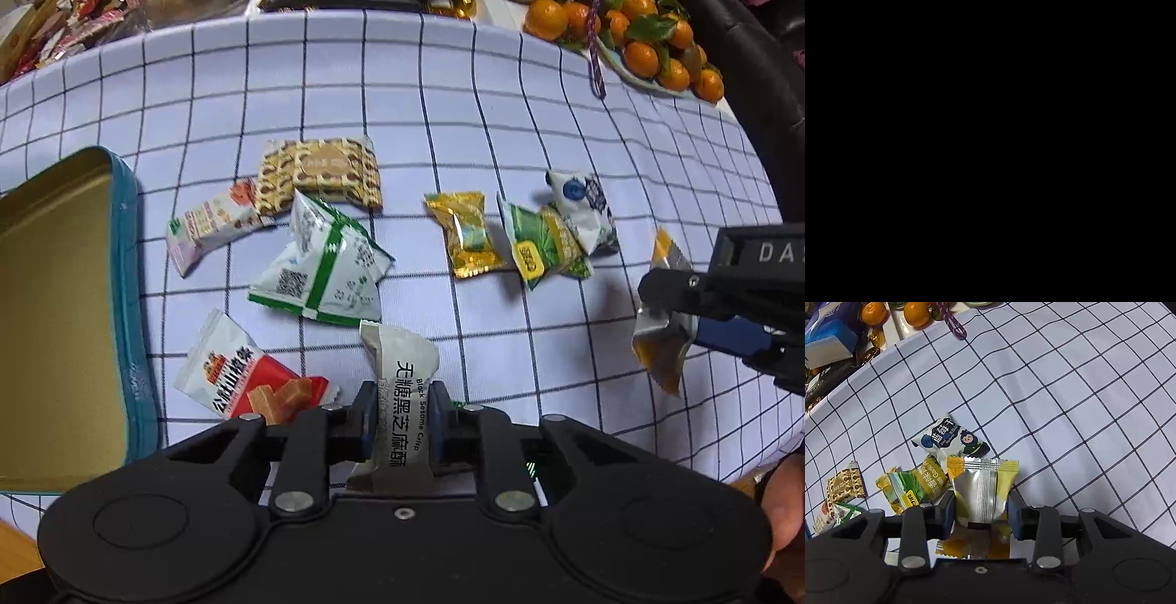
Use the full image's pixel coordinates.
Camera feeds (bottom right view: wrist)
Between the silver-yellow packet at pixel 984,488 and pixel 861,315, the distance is 33 cm.
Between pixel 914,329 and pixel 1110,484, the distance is 31 cm.
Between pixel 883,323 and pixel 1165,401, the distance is 39 cm.
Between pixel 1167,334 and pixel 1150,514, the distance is 22 cm.
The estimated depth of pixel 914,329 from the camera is 29 cm.
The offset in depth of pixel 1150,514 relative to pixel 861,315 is -10 cm.
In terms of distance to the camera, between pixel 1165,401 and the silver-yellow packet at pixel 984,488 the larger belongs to pixel 1165,401.
